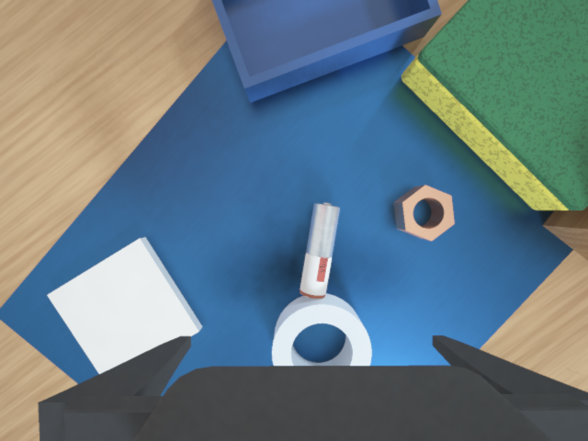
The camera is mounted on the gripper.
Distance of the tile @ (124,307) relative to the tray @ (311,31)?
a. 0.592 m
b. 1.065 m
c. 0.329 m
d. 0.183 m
d. 0.183 m

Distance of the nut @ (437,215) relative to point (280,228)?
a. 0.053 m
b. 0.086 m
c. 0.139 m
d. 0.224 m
b. 0.086 m

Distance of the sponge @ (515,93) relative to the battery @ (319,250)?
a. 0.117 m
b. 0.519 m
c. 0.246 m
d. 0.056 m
a. 0.117 m

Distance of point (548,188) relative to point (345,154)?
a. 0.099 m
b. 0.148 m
a. 0.099 m

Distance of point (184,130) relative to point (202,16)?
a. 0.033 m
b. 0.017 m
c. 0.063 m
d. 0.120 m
c. 0.063 m

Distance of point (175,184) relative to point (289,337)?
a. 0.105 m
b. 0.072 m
a. 0.105 m

